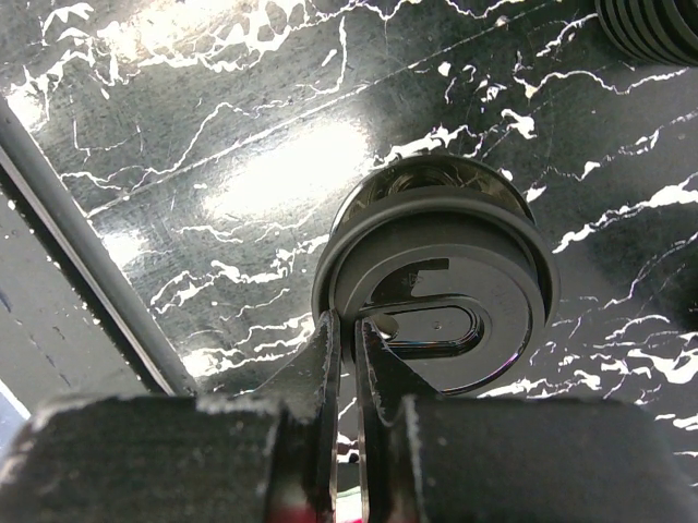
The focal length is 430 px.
- farthest of pixel (293,271) and pixel (456,90): Pixel (293,271).
- closest between pixel (647,382) and pixel (209,105): Pixel (209,105).
- pixel (199,293) observed depth: 311 mm.
- measured depth of pixel (40,218): 301 mm.
